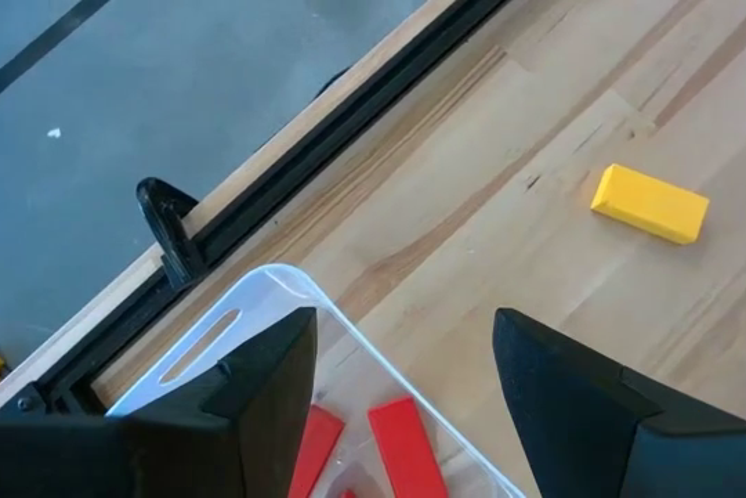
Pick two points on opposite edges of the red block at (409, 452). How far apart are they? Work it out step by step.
Actual span ≈ 2.9 cm
Edge pixels: (383, 462), (430, 445)
Apparent span = √((430 − 383)² + (462 − 445)²) = 50 px
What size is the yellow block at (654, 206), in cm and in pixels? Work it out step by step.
Actual span ≈ 6.3 cm
Edge pixels: (600, 185), (701, 224)
Apparent span = √((701 − 600)² + (224 − 185)²) = 108 px
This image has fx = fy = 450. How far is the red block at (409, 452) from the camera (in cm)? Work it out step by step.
Depth = focal length × actual span / apparent span = 450 × 2.9 / 50 = 26.1 cm
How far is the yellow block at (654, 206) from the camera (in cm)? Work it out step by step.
Depth = focal length × actual span / apparent span = 450 × 6.3 / 108 = 26.2 cm
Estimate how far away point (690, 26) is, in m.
0.311
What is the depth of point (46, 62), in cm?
142.8
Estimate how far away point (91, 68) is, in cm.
140.6
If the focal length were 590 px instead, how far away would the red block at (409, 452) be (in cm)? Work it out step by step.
Depth = focal length × actual span / apparent span = 590 × 2.9 / 50 = 34.2 cm
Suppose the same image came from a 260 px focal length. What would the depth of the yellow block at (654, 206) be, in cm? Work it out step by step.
Depth = focal length × actual span / apparent span = 260 × 6.3 / 108 = 15.2 cm
